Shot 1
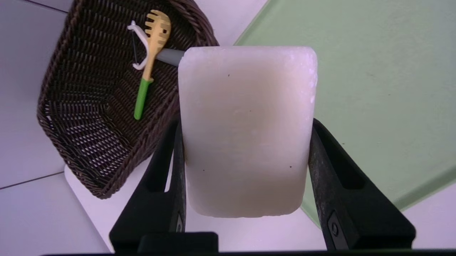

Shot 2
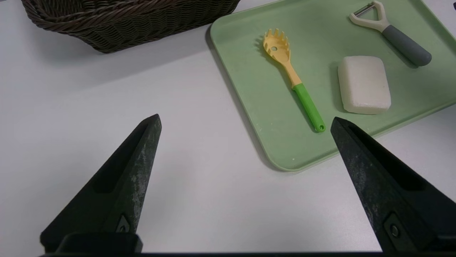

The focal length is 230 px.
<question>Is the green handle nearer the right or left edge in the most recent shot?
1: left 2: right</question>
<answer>2: right</answer>
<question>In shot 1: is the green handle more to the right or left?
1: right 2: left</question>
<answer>2: left</answer>
